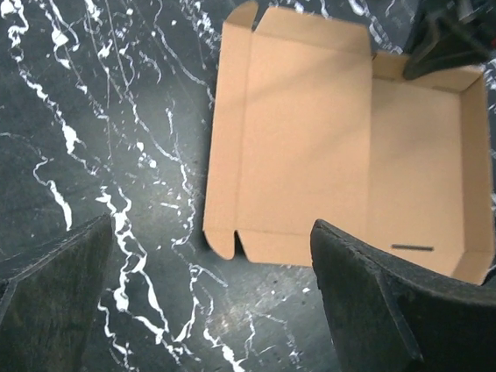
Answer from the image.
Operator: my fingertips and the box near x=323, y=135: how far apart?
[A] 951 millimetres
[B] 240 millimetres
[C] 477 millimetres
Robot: B
